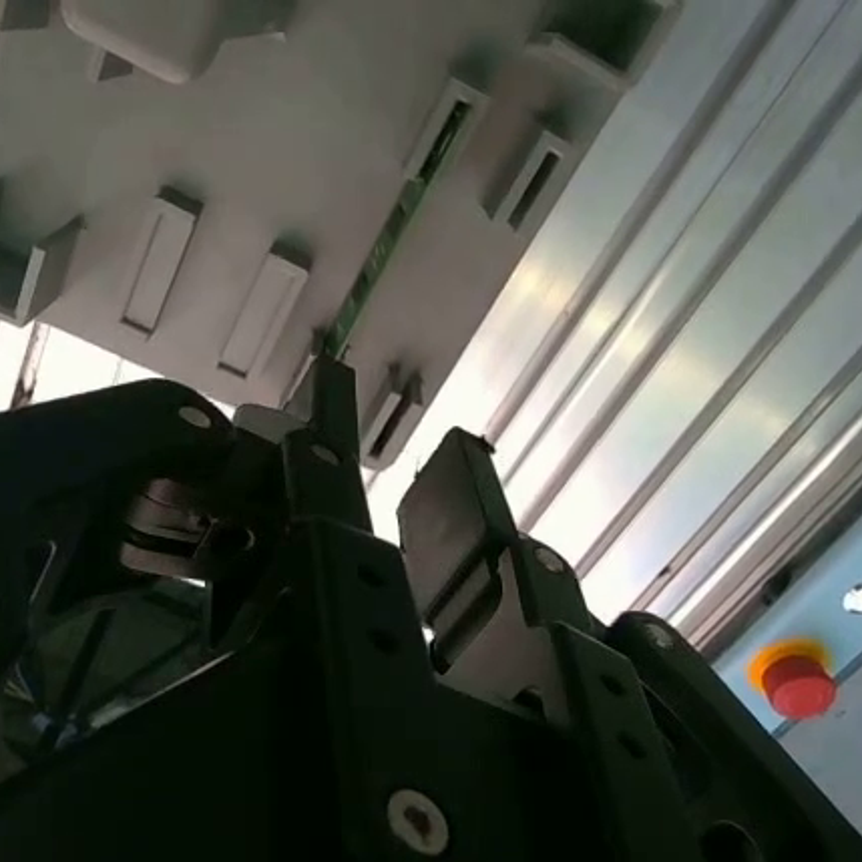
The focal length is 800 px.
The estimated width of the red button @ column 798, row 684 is 28 millimeters.
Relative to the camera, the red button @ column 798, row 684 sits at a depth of 360 millimeters.
